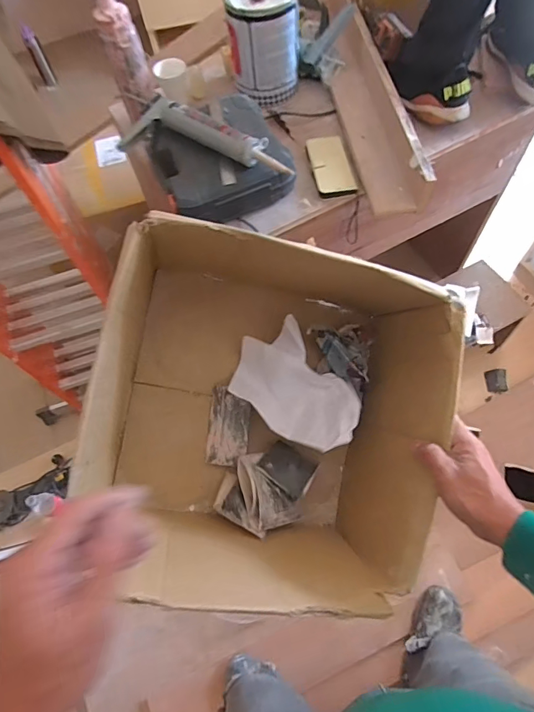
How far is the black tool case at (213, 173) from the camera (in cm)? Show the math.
Edges: (163, 190), (283, 144)
Physical size ≈ 26.6 cm
Size in pixels = √((283 - 163)² + (190 - 144)²) = 129 px
Focal length ≈ 440 px
Distance from the camera = focal length · physical size / size in pixels = 440 · 26.6 / 129 = 90.7 cm
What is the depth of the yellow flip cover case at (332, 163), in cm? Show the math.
Edges: (321, 137), (340, 196)
Physical size ≈ 13.6 cm
Size in pixels = √((340 - 321)² + (196 - 137)²) = 62 px
Distance from the camera = focal length · physical size / size in pixels = 440 · 13.6 / 62 = 96.5 cm
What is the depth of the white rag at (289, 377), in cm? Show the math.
Edges: (245, 336), (340, 447)
Physical size ≈ 19.4 cm
Size in pixels = √((340 - 245)² + (447 - 336)²) = 146 px
Distance from the camera = focal length · physical size / size in pixels = 440 · 19.4 / 146 = 58.5 cm
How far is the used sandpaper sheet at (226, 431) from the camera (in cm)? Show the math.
Edges: (226, 386), (217, 466)
Physical size ≈ 11.5 cm
Size in pixels = √((226 - 217)² + (466 - 386)²) = 81 px
Distance from the camera = focal length · physical size / size in pixels = 440 · 11.5 / 81 = 62.5 cm
